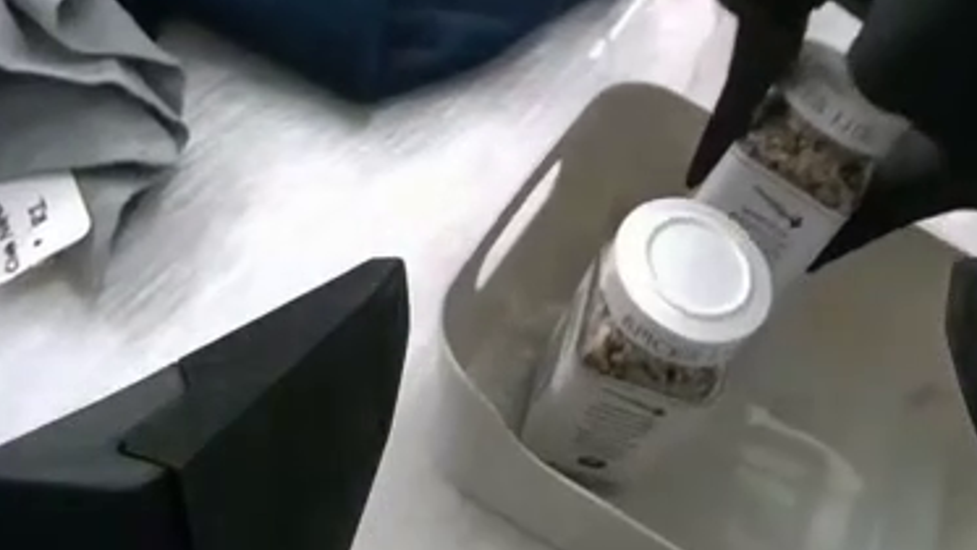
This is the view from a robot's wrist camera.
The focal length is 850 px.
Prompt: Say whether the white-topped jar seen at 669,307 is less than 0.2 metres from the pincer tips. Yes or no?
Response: yes

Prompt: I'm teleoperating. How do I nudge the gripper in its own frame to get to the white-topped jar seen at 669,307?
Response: right 0.005 metres; down 0.052 metres; forward 0.088 metres

